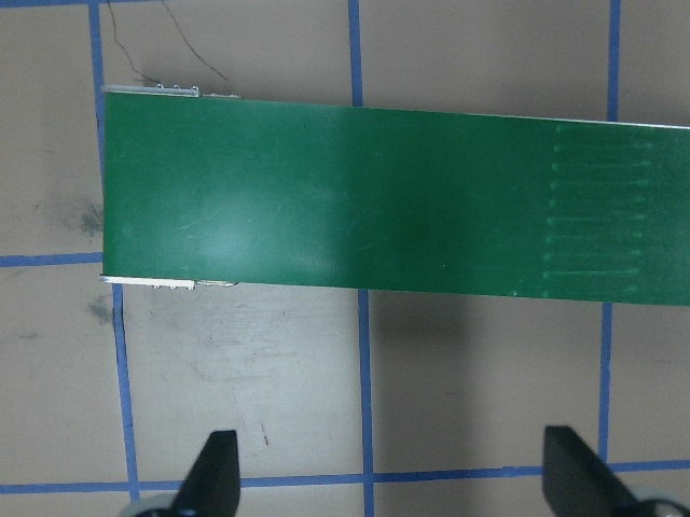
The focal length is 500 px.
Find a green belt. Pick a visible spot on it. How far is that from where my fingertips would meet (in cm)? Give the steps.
Where the fingertips would meet: pixel (386, 439), depth ≈ 16.0 cm
Green belt: pixel (229, 189), depth ≈ 41.3 cm
Ahead = object depth − fingertip depth = 41.3 − 16.0 = 25.3 cm
Right of the fingertips ≈ -11.2 cm
Down from the fingertips ≈ -11.5 cm
Distance = √(ahead² + right² + down²) = √(25.3² + (-11.2)² + (-11.5)²) = 30.0 cm
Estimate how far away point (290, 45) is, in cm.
47.1
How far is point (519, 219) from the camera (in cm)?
41.7
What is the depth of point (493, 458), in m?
0.514
